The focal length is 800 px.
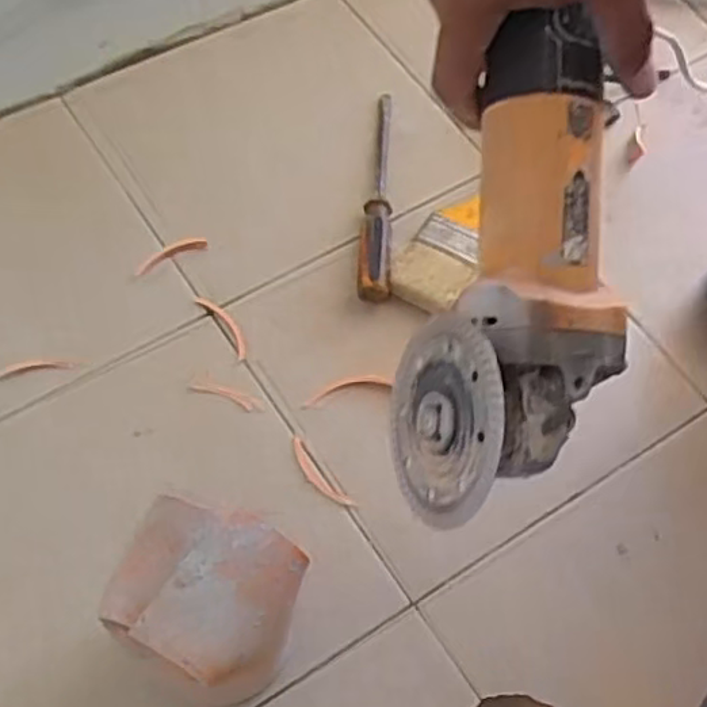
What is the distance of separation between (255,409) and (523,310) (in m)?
0.328

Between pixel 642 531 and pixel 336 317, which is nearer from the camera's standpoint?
pixel 642 531

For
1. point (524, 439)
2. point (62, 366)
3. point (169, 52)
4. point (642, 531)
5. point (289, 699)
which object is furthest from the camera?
point (169, 52)

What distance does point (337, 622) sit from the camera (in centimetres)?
54.6

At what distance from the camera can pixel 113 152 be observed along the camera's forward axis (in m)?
0.775

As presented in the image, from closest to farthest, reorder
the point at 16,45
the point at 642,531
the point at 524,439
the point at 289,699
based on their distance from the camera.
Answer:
the point at 524,439, the point at 289,699, the point at 642,531, the point at 16,45

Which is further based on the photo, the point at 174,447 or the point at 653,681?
the point at 174,447

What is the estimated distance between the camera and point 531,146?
0.375 m

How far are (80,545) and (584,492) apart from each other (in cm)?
38.3

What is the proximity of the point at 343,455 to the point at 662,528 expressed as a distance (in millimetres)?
250

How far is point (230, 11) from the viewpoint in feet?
2.773

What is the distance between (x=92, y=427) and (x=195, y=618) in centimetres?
24.4

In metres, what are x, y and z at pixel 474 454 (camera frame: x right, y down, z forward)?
(0.052, 0.045, 0.340)

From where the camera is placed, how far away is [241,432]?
2.062ft

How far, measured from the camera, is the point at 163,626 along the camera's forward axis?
1.377 ft

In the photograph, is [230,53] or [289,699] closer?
[289,699]

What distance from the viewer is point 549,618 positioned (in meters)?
0.549

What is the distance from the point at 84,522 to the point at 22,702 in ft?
0.440

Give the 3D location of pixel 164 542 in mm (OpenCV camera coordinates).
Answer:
(-106, 108, 443)

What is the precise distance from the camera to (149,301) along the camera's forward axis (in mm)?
684

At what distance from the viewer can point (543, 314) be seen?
0.354 metres

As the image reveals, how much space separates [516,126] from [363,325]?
321 millimetres

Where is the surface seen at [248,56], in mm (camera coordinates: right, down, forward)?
(-100, -280, 839)
